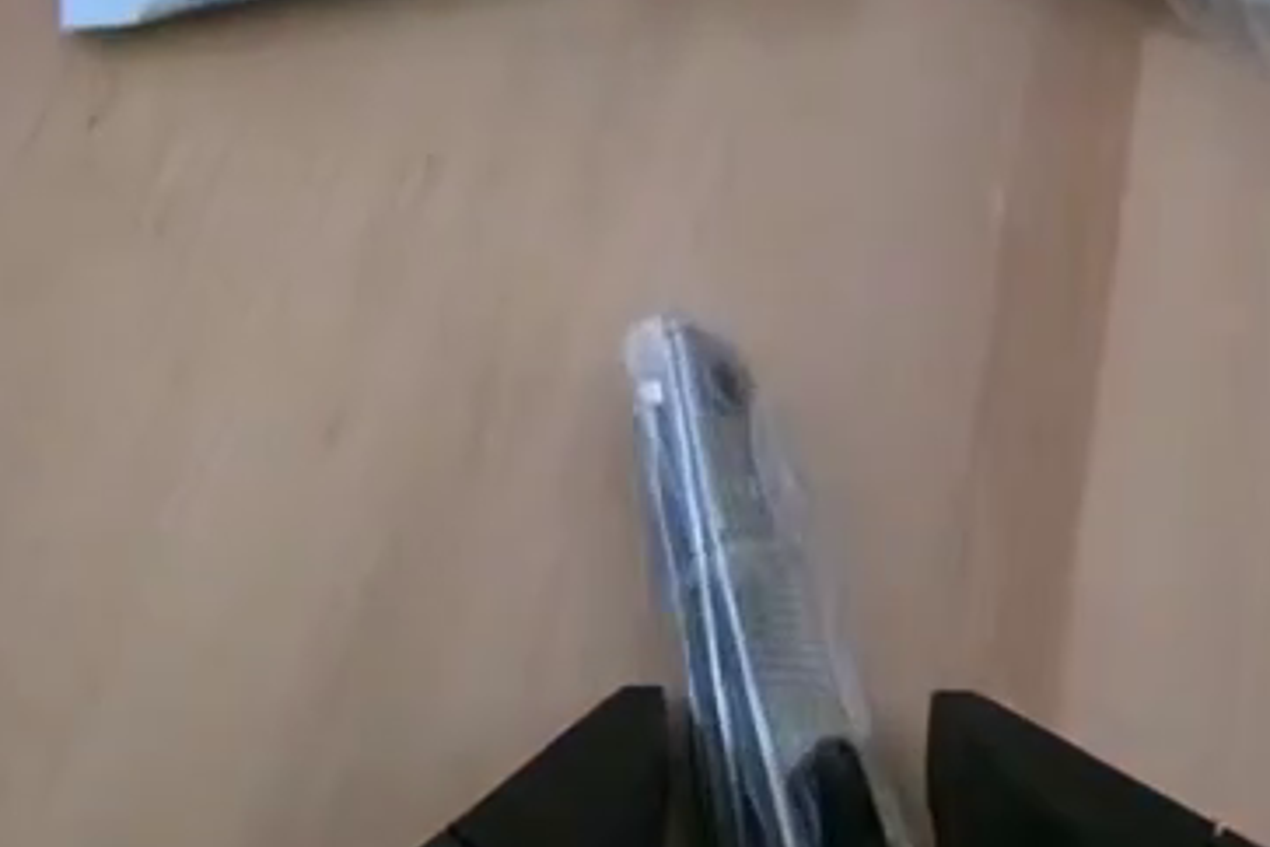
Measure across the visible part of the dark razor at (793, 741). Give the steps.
Real size ≈ 1.6 cm
Edges: (690, 759), (863, 729)
Size in the image = √((863 − 690)² + (759 − 729)²) = 176 px
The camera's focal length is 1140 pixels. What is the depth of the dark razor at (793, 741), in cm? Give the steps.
Distance from the camera = focal length × real size ÷ size in the image = 1140 × 1.6 ÷ 176 = 10.4 cm
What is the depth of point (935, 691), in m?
0.10
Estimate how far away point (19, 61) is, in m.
0.12
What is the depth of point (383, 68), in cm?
12.6
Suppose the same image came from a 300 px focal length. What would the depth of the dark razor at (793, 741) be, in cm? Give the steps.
Distance from the camera = focal length × real size ÷ size in the image = 300 × 1.6 ÷ 176 = 2.7 cm
